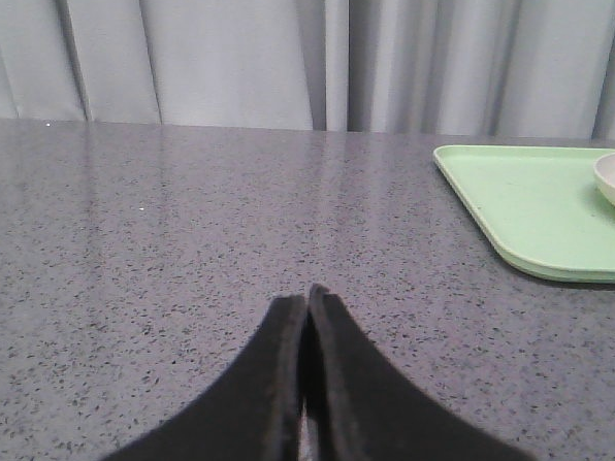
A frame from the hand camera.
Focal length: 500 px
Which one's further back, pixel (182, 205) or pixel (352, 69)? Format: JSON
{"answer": "pixel (352, 69)"}
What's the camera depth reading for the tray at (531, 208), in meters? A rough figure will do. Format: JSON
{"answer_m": 0.41}
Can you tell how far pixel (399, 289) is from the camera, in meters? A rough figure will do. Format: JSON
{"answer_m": 0.30}
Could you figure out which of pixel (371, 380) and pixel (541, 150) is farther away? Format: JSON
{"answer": "pixel (541, 150)"}
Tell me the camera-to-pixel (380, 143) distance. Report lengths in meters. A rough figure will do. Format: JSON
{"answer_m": 0.59}
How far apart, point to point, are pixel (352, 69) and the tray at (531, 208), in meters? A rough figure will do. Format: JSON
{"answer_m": 0.30}
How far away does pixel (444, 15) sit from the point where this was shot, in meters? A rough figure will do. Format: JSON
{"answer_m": 0.59}
